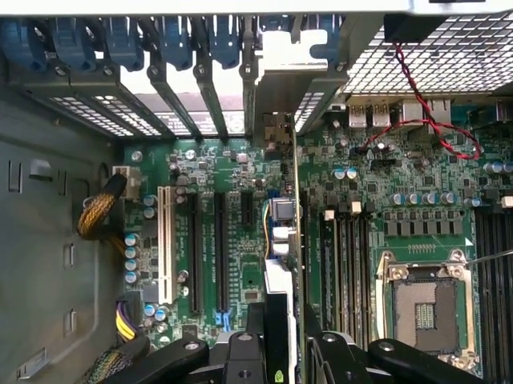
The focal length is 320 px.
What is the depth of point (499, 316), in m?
0.24
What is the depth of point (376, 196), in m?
0.25
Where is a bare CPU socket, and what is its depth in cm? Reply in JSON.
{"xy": [426, 309], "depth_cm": 24.3}
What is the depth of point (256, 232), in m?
0.24
